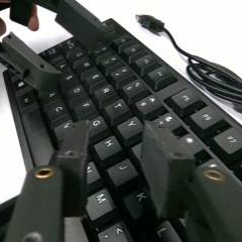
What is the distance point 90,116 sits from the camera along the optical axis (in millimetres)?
154

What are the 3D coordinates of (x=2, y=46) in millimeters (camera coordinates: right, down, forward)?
(-79, -50, 136)

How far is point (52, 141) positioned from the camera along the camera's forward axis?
5.82 inches

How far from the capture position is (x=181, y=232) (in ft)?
0.346

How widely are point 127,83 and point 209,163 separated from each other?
0.082m

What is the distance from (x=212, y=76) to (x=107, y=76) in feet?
0.280

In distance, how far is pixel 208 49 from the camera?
0.209 m

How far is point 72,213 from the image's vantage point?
0.068 m

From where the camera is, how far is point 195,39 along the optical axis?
0.220 metres

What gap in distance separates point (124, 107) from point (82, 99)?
35mm

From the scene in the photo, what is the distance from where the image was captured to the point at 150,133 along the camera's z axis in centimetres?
8.5

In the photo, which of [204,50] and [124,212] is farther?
[204,50]

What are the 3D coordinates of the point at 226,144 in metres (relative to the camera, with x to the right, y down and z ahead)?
(0.056, 0.013, 0.125)

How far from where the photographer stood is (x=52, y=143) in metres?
0.146

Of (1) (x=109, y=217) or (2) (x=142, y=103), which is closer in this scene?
(1) (x=109, y=217)

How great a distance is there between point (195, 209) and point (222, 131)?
8.0 centimetres

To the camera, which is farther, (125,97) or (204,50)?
(204,50)
